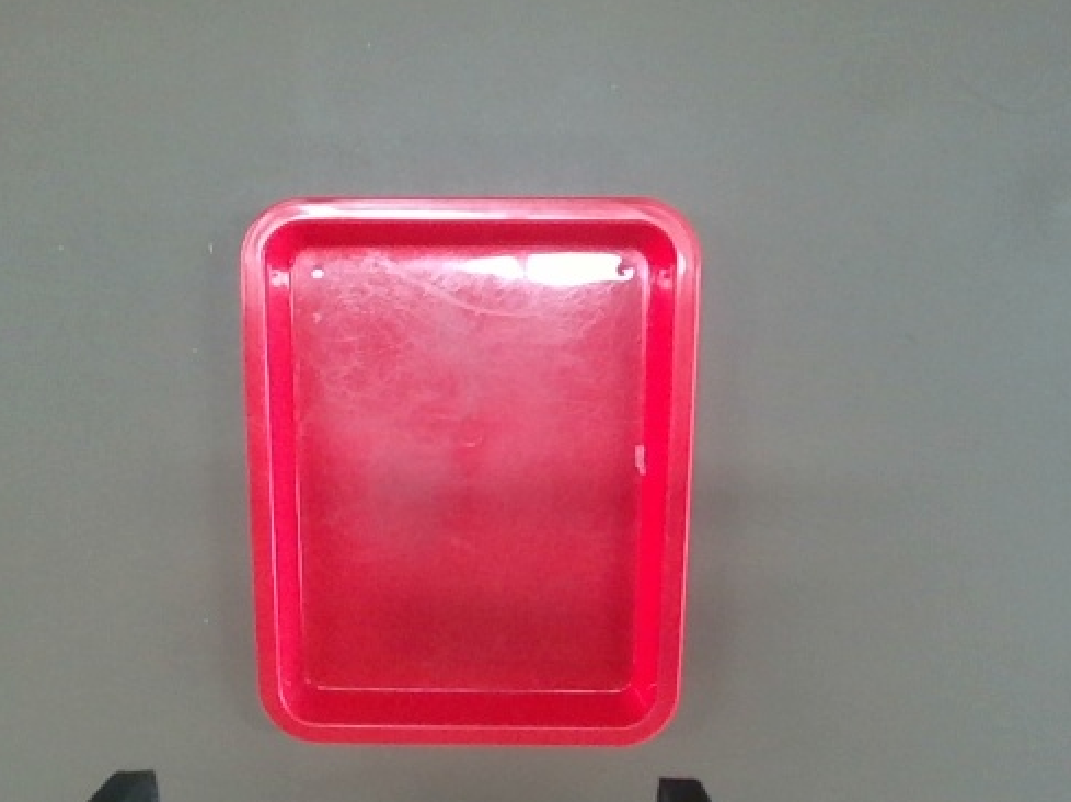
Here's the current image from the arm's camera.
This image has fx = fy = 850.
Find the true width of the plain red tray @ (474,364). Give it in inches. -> 10.5
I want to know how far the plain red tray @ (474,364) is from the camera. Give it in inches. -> 20.8
